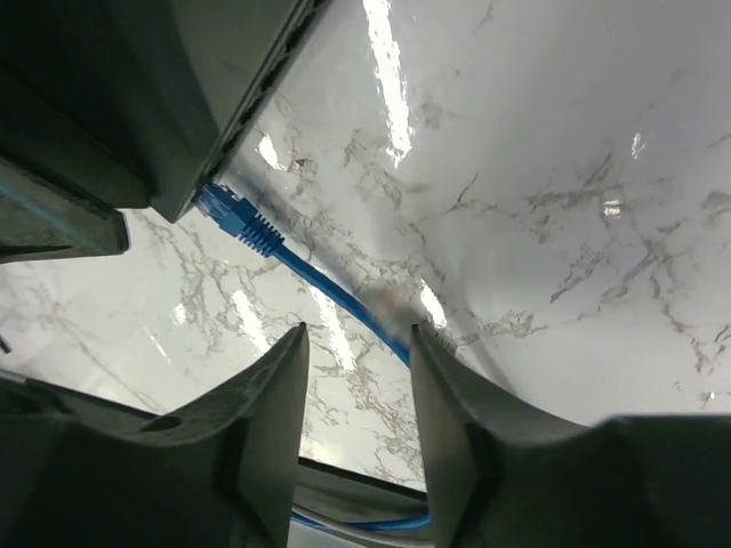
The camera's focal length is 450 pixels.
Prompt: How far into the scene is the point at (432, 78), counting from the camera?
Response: 0.120 meters

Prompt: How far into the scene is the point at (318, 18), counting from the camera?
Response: 0.122 meters

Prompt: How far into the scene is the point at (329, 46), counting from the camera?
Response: 0.125 meters

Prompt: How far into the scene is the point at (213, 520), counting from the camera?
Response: 0.060 meters

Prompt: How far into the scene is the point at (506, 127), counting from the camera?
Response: 0.121 meters

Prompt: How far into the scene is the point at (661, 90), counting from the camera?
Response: 0.103 meters

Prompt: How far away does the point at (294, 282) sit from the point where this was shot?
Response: 0.199 meters

